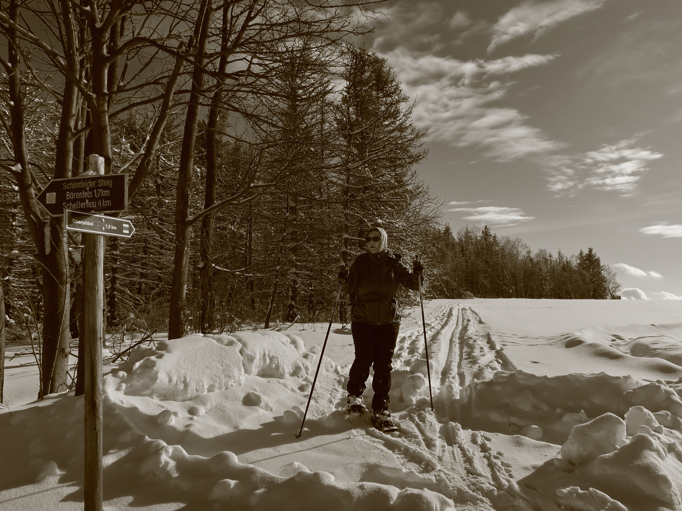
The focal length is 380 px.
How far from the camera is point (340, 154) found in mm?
8367

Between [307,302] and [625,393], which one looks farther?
[307,302]

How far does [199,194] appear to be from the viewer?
49.4ft

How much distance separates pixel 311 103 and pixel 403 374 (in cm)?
422

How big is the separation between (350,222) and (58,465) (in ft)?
34.2

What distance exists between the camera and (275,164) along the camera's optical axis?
9.37 meters

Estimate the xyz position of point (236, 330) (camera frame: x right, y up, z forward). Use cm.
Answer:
(-255, -182, 930)

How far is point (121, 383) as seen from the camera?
382 cm

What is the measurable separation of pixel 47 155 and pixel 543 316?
18844 millimetres

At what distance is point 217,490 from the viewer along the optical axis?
7.93 ft

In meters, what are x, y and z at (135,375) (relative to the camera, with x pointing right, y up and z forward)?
(-2.11, -1.24, 3.93)

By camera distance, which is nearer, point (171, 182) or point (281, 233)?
point (281, 233)

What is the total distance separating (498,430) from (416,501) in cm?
174

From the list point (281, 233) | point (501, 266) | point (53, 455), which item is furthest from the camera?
point (501, 266)

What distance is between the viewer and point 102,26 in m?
3.86

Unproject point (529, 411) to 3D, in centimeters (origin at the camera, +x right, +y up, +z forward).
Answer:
(193, -160, 385)

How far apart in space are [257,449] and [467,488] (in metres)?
1.68

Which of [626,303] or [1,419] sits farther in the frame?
[626,303]

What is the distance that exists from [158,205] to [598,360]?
45.7 feet

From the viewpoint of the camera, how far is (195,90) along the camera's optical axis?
5.01 metres

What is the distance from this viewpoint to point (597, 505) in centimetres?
224

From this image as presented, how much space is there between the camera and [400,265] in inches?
163

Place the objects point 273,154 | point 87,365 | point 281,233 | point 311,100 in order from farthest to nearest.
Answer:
1. point 281,233
2. point 273,154
3. point 311,100
4. point 87,365
